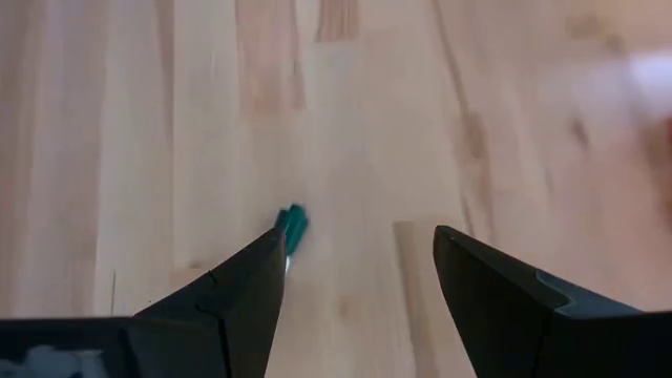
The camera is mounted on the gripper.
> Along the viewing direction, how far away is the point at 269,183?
Approx. 20.9 cm
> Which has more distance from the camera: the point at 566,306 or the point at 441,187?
The point at 441,187
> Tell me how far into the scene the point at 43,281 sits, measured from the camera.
Approx. 19.5 cm
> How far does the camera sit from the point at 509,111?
Approx. 21.9 cm
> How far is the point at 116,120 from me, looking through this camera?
Approx. 22.1 cm
